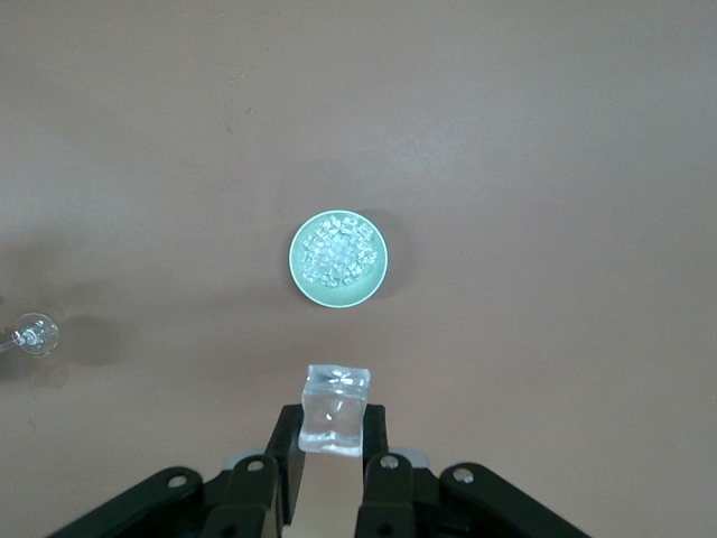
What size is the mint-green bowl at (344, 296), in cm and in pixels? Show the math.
Real size ≈ 13.5 cm
Edges: (289, 258), (387, 258)
Size in pixels = 387 − 289 = 98 px
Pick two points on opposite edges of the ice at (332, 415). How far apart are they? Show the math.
Real size ≈ 3.1 cm
Edges: (329, 451), (338, 365)
Size in pixels = √((338 − 329)² + (451 − 365)²) = 86 px
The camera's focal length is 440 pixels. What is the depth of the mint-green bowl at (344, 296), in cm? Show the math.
Depth = focal length × real size / size in pixels = 440 × 13.5 / 98 = 60.6 cm
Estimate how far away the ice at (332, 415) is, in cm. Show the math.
Depth = focal length × real size / size in pixels = 440 × 3.1 / 86 = 15.9 cm
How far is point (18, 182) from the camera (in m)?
0.628
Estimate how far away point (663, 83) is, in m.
0.606
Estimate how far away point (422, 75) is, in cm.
60.6
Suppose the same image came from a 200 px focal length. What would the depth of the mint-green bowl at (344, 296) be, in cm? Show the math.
Depth = focal length × real size / size in pixels = 200 × 13.5 / 98 = 27.6 cm
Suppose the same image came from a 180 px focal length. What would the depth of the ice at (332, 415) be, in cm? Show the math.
Depth = focal length × real size / size in pixels = 180 × 3.1 / 86 = 6.5 cm
